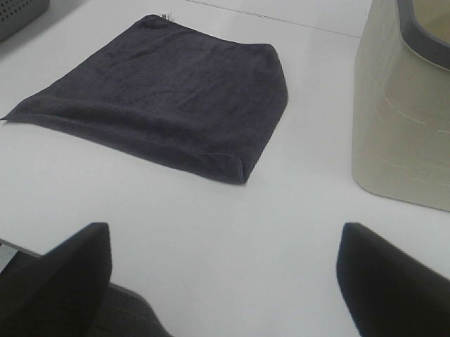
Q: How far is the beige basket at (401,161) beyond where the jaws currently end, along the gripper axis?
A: roughly 248 millimetres
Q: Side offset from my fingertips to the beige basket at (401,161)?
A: right by 194 millimetres
